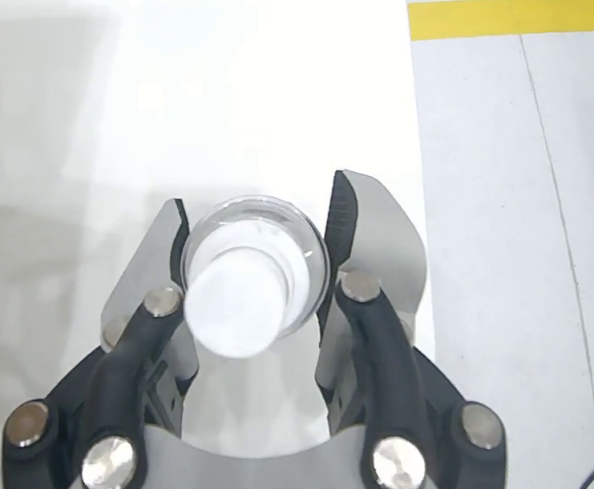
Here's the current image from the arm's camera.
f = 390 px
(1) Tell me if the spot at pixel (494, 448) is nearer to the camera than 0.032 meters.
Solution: No.
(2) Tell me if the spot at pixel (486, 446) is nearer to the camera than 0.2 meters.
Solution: Yes.
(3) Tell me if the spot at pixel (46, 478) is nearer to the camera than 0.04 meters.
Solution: No.
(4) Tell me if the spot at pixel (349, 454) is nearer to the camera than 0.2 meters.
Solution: Yes.
